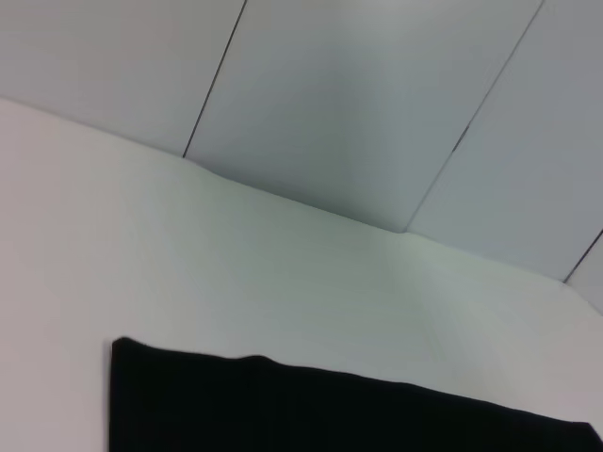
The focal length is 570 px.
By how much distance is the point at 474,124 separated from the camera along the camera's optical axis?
842mm

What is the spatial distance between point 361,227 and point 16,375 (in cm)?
56.9

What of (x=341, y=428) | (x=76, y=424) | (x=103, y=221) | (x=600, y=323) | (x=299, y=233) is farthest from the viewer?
(x=600, y=323)

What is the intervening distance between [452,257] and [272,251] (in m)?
0.372

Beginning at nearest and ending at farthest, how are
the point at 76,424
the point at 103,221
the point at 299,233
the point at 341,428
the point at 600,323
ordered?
the point at 76,424 → the point at 341,428 → the point at 103,221 → the point at 299,233 → the point at 600,323

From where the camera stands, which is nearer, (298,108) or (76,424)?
(76,424)

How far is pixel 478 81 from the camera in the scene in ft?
2.654

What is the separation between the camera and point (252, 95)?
29.74 inches

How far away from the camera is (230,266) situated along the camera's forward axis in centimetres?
58.9

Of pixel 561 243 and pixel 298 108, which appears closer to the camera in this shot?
pixel 298 108

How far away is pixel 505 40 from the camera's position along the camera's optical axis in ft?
2.584

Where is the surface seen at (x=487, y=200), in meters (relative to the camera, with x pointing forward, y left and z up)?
(0.911, -0.304, 0.046)

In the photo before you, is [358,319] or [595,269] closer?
[358,319]

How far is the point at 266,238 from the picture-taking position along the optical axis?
2.232 feet

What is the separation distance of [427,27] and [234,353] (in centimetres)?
51.7

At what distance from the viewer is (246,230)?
679mm

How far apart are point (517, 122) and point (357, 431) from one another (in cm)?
58.4

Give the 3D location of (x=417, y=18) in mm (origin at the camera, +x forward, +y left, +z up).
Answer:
(749, -159, 274)

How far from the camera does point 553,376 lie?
687 mm

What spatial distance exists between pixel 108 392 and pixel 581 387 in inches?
22.39

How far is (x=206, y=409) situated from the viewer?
15.82 inches

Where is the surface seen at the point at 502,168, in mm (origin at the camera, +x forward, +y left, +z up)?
(887, -318, 94)

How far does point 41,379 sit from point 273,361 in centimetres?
18.3
